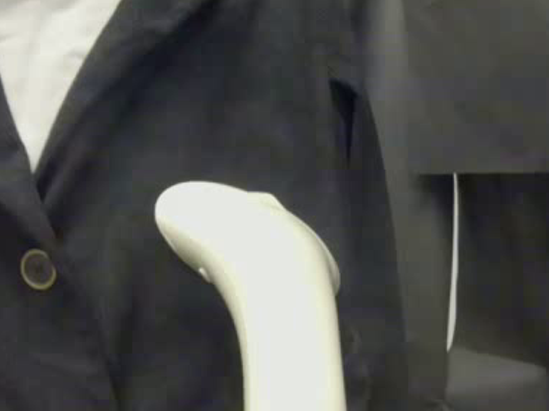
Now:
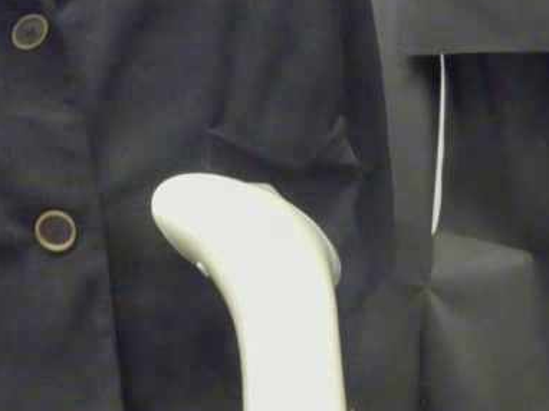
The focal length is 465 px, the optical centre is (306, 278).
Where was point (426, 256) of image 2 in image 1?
[440, 373]
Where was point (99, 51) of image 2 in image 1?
[109, 291]
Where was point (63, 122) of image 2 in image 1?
[86, 366]
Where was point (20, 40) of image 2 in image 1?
[27, 278]
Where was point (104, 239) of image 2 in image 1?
out of view
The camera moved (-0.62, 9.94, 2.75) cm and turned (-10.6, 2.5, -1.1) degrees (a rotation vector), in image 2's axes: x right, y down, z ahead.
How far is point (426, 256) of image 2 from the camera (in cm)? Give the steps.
In image 1: (440, 373)
Lens distortion: too large to triangulate
Depth by eye: about 92.0 cm
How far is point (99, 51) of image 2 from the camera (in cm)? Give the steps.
In image 1: (109, 291)
Lens distortion: too large to triangulate
Depth by eye: about 19.6 cm
